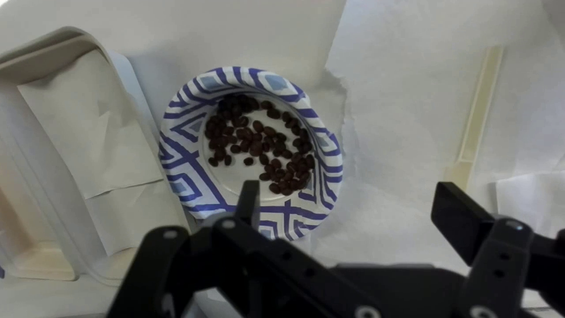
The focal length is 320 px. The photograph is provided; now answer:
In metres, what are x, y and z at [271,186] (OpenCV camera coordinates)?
(-0.012, 0.023, 0.289)

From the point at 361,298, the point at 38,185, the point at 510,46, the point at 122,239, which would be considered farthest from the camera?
the point at 122,239

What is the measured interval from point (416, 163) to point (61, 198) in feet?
1.115

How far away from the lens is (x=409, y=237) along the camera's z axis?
27.9 cm

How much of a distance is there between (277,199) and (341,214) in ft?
0.193

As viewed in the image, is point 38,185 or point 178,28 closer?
point 178,28

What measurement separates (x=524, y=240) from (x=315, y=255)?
223 millimetres

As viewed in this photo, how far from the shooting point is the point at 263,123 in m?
0.271

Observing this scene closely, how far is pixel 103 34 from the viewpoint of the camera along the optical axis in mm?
278

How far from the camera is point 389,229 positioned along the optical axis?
0.922 ft

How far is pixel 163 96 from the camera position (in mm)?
286

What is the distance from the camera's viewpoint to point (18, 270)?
412 mm

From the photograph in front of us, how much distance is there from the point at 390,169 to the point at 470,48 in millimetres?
101

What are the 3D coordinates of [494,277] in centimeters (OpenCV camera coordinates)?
(5.3, 3.0, 8.3)

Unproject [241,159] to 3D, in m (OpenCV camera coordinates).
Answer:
(-0.039, -0.001, 0.289)

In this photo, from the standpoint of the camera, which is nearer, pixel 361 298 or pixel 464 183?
pixel 361 298

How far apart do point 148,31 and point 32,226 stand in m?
0.312

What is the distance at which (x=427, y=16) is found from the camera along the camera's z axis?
21.2cm

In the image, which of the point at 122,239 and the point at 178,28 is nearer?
the point at 178,28

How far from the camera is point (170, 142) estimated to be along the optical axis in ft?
0.865

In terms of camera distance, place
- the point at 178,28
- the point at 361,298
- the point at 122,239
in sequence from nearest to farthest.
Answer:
the point at 361,298 → the point at 178,28 → the point at 122,239

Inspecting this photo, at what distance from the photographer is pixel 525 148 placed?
227 millimetres

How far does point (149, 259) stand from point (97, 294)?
1.412 ft
